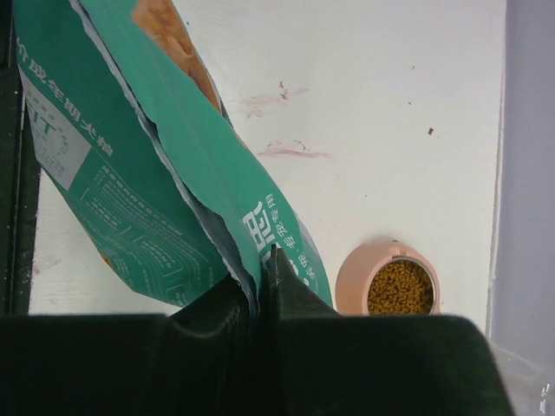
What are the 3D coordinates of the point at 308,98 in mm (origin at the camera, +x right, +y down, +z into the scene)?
(41, -162, 493)

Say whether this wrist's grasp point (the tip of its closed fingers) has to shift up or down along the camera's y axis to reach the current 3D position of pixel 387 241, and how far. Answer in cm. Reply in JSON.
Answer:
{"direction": "down", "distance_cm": 3.0}

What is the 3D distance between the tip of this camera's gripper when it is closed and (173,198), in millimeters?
50

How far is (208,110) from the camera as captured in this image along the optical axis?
138 millimetres

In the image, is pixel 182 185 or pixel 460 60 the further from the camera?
pixel 460 60

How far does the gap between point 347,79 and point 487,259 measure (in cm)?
41.2

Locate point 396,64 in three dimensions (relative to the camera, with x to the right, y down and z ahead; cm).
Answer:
(18.8, -23.4, 54.4)

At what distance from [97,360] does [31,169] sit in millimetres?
446

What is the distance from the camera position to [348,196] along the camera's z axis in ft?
1.69

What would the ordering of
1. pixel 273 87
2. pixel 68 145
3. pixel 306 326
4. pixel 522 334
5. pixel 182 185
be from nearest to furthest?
pixel 306 326
pixel 182 185
pixel 68 145
pixel 273 87
pixel 522 334

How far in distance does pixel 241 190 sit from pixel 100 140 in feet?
0.23

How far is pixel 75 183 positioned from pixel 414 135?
509 millimetres

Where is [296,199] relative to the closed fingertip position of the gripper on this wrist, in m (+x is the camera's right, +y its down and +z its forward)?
(0.029, -0.034, 0.339)

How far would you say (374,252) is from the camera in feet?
1.62

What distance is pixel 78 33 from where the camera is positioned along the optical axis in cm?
11.8

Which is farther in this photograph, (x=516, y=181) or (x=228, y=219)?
(x=516, y=181)

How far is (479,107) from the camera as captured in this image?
604 millimetres

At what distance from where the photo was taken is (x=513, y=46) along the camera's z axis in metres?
0.62

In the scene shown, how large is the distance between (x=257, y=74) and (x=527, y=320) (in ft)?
1.96

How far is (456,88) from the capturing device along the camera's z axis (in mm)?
586

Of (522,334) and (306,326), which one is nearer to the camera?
(306,326)

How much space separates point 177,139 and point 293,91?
40.9 centimetres

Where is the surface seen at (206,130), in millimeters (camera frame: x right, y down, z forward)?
(-29, -31, 133)

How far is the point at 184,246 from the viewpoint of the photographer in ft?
0.60

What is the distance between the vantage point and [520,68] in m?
0.61

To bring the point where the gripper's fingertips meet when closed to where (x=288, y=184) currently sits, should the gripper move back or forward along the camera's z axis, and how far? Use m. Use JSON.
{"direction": "forward", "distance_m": 0.334}

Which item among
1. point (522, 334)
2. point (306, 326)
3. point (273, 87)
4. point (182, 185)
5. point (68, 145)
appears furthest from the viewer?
point (522, 334)
